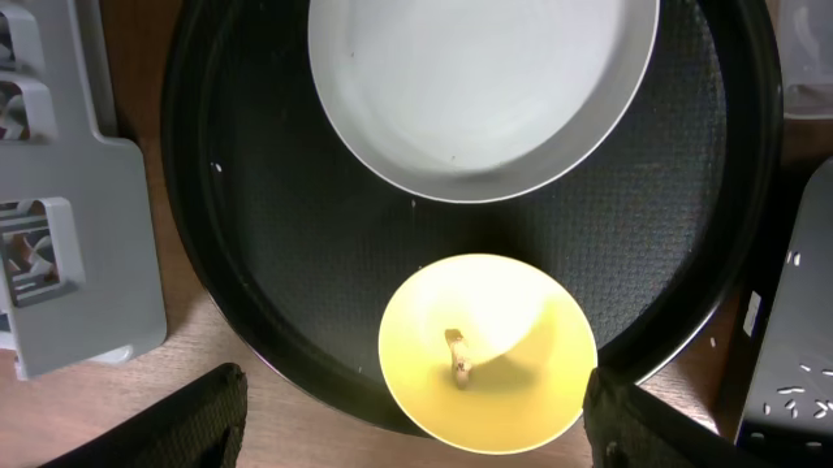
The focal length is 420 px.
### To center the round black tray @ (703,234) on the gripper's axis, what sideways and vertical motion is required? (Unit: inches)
6.5 inches right, 1.1 inches down

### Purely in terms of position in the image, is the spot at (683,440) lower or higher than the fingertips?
Lower

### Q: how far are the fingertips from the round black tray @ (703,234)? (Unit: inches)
8.7 inches

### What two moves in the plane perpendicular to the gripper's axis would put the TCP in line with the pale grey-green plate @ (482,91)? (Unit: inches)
1.6 inches right, 1.7 inches up

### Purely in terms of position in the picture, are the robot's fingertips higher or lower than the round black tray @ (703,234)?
Lower

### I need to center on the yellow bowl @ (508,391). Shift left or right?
Right

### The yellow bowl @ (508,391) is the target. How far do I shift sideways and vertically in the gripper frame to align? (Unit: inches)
2.4 inches right, 5.3 inches down

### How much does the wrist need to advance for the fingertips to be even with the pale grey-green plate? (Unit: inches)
7.5 inches

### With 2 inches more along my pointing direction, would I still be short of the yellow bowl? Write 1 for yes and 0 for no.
1

